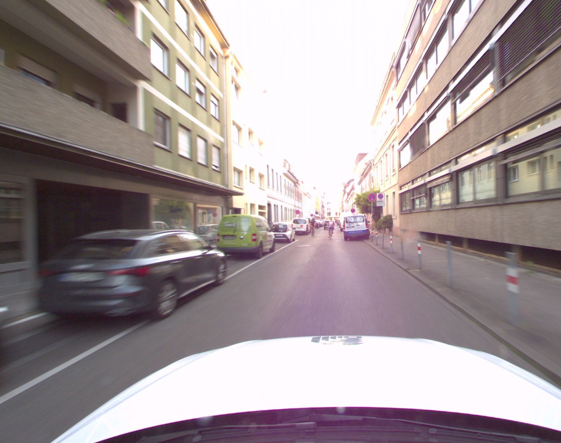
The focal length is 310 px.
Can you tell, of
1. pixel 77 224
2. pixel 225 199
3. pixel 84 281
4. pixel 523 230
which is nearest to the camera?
pixel 84 281

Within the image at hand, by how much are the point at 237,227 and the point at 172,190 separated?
3377 mm

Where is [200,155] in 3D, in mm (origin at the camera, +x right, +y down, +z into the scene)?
(-3960, -3425, 17093)

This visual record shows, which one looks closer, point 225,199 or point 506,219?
point 506,219

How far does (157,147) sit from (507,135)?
39.8ft

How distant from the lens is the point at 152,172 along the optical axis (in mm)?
10732

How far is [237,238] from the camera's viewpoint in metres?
12.8

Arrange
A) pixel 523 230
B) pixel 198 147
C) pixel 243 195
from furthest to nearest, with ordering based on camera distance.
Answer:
pixel 243 195
pixel 198 147
pixel 523 230

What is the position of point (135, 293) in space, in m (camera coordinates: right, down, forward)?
(-2.06, 1.04, 5.03)

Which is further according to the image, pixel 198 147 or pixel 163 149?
pixel 198 147

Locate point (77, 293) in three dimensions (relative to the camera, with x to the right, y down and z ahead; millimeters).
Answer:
(-2807, 1000, 4991)

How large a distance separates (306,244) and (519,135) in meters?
13.9

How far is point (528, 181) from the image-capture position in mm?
22582

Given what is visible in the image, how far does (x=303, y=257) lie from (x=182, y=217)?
1013 inches

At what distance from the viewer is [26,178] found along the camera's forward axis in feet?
25.8

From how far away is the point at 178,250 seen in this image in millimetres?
6189

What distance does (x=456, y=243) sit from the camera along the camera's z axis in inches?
467

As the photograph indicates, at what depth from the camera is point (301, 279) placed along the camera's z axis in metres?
7.82

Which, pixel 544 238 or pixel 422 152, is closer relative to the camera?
pixel 544 238

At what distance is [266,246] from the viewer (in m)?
14.4

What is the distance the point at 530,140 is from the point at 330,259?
7.17 m

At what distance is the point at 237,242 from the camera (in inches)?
504

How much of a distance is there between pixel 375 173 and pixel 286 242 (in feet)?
56.6
